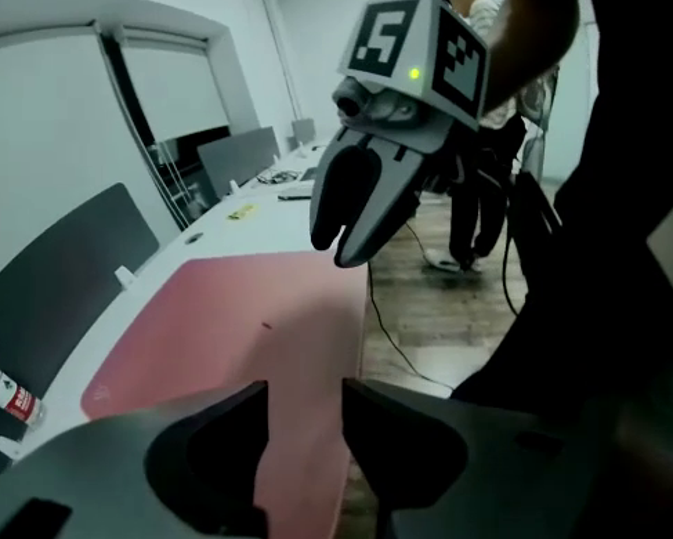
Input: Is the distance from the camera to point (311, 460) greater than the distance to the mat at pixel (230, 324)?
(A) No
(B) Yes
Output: A
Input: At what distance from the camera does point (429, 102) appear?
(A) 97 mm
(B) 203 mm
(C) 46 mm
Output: A
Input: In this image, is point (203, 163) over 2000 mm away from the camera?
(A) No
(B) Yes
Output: A
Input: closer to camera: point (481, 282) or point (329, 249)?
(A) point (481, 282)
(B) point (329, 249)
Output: B
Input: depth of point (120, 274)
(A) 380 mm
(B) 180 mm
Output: A
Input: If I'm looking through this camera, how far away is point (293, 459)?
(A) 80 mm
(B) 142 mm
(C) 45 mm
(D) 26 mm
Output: B
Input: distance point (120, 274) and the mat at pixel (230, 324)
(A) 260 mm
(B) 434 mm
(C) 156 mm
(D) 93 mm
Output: B
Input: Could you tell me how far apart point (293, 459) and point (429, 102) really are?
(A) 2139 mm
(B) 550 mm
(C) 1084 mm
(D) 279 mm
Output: D
